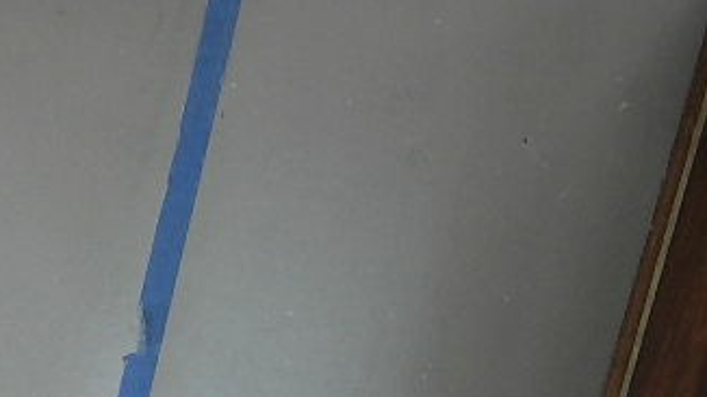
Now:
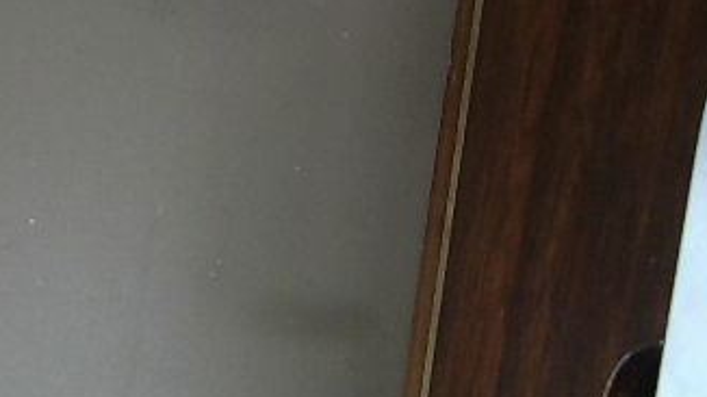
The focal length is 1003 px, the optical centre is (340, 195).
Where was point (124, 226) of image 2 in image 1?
[360, 328]
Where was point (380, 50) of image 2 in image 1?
[591, 210]
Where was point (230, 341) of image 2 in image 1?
out of view
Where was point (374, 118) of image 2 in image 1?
[577, 265]
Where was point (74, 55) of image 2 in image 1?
[343, 188]
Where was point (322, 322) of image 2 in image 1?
out of view
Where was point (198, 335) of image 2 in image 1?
out of view
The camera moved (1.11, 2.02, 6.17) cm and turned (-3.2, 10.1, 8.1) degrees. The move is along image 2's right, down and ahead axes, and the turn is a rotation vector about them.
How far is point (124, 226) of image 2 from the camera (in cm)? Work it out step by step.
Same point in image 1: (360, 328)
Lens distortion: small
Corrected for the turn = (360, 328) rotated by (3.2, -10.1, -8.1) degrees = (198, 281)
Parallax in x = 198 - 124 = 74 px
Pixels from centre = 198 - 340 = -142 px
Depth = (focal length * move right - pixels from centre * move ahead) / parallax = (1003 * 1.11 - (-142) * 6.17) / 74 = (1113.33 - (-876.14)) / 74 = 1989.47 / 74 = 26.9 cm
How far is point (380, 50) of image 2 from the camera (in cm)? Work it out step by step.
Same point in image 1: (591, 210)
Lens distortion: small
Corrected for the turn = (591, 210) rotated by (3.2, -10.1, -8.1) degrees = (406, 132)
Parallax in y = 132 - 50 = 82 px
Pixels from centre = 132 - 195 = -63 px
Depth = (focal length * move down - pixels from centre * move ahead) / parallax = (1003 * 2.02 - (-63) * 6.17) / 82 = (2026.06 - (-388.71)) / 82 = 2414.77 / 82 = 29.4 cm
